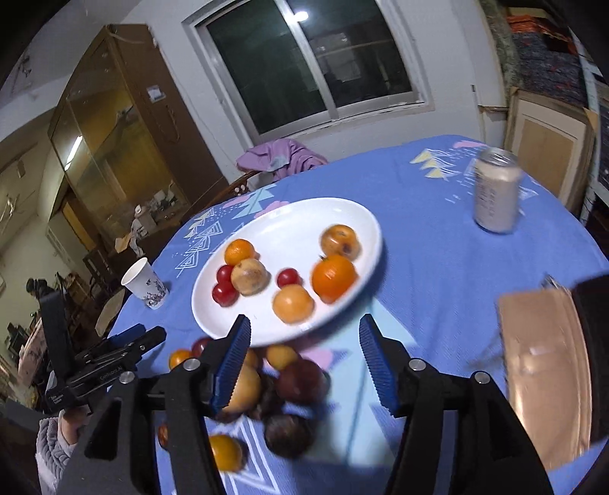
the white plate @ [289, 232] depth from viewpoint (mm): 365
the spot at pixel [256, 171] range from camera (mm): 1142
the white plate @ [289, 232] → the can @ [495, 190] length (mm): 294
